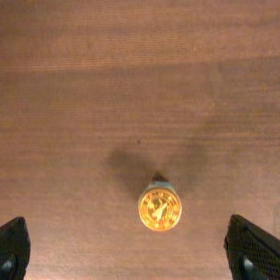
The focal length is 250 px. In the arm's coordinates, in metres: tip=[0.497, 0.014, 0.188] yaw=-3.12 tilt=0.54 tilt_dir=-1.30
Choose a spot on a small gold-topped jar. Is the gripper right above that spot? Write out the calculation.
Small gold-topped jar: at (161, 211)
Where the gripper would land: (151, 186)
Gap right in the image: about 0.010 m
Gap up in the image: about -0.022 m
Image right, in the arm's axes = (cos(yaw), sin(yaw)) = (cos(-3.12), sin(-3.12)) = (-1.000, -0.022)
Image up, in the arm's axes = (-sin(yaw), cos(yaw)) = (0.022, -1.000)
Move = gap right * image right + gap up * image up = 0.010 * (-1.000, -0.022) + (-0.022) * (0.022, -1.000) = (-0.010, 0.022) m
New position = tip + move = (0.497, 0.014) + (-0.010, 0.022) = (0.487, 0.036) m
Distance to move = sqrt((-0.010)^2 + 0.022^2) = 0.024 m
Lined up (within 0.02 m)? 0.024 >= 0.02, so no
